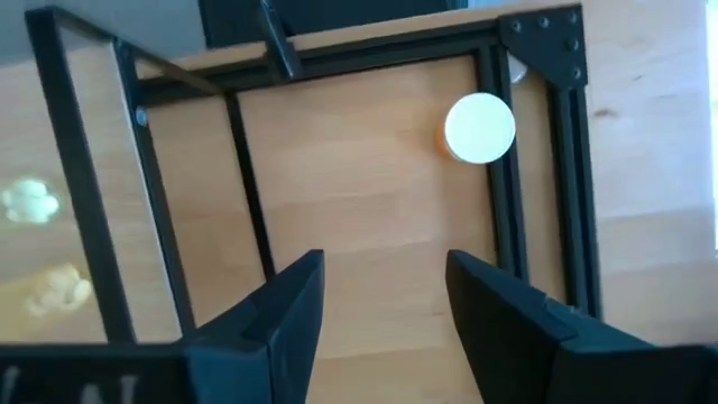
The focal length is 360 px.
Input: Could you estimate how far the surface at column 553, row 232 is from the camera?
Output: The depth is 30.2 cm.
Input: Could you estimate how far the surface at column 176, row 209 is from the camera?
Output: The depth is 31.8 cm.
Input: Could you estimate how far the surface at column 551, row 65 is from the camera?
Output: The depth is 26.6 cm.
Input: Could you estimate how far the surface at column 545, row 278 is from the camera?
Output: The depth is 30.5 cm.
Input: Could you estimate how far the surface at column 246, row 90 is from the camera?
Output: The depth is 30.2 cm.
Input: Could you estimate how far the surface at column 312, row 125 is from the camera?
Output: The depth is 30.4 cm.
